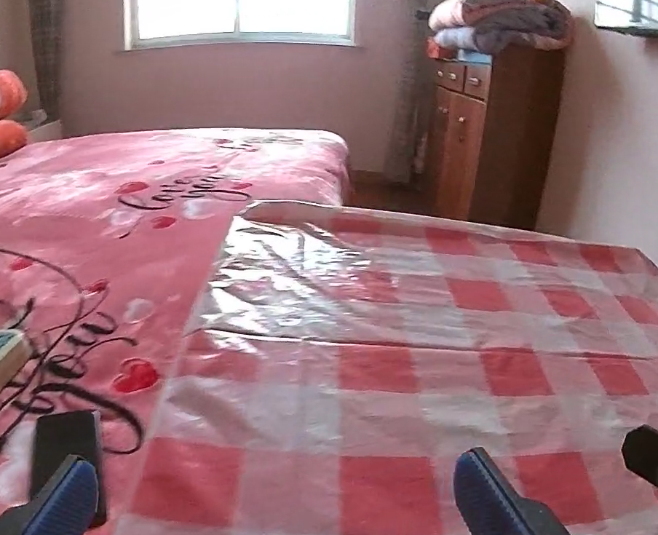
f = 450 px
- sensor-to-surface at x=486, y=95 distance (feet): 4.9
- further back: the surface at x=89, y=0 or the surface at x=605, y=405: surface at x=89, y=0
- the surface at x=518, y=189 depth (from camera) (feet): 5.4
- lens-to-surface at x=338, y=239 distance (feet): 1.6
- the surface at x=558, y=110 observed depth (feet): 4.9
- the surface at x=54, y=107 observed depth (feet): 7.9
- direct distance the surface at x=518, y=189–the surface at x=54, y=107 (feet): 9.0
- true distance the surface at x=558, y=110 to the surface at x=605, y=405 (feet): 5.1
